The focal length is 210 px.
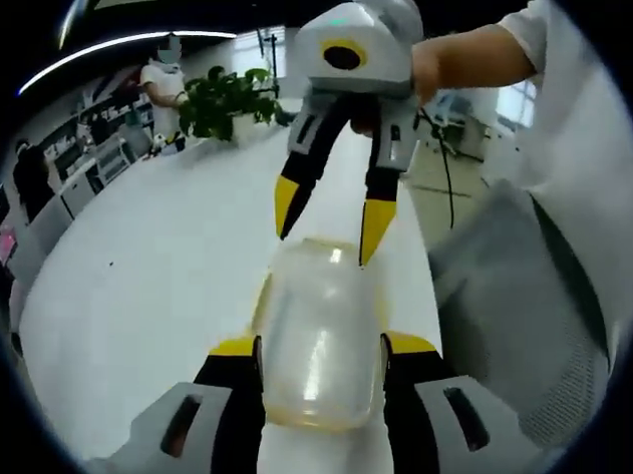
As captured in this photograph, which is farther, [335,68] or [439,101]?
[439,101]

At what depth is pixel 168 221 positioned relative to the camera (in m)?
0.378

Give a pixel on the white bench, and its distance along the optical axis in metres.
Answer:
(145,288), 0.259 metres

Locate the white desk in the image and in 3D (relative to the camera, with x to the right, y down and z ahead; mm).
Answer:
(145,268), at (-306, 55, 288)

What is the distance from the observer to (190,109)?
1.643 ft

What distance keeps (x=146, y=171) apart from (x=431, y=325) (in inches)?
38.45

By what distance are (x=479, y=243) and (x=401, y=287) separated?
0.130m

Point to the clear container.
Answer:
(322, 336)

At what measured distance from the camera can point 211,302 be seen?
0.829 ft

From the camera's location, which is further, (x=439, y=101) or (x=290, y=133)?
(x=439, y=101)

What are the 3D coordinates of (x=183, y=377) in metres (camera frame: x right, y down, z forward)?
(-0.159, 0.165, 0.173)

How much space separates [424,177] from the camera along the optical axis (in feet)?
7.058

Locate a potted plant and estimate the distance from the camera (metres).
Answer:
[221,101], 0.510 metres

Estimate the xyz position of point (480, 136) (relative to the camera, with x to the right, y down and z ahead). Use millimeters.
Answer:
(2656, -1647, 2416)

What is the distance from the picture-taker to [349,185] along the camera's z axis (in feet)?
1.485

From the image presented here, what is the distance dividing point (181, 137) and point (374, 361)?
1011 millimetres

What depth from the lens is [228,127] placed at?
1.947 feet

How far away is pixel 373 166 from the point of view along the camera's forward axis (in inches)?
5.33

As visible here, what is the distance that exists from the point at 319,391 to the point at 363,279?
158mm

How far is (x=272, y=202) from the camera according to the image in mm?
410

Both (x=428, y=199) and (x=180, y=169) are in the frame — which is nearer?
(x=180, y=169)
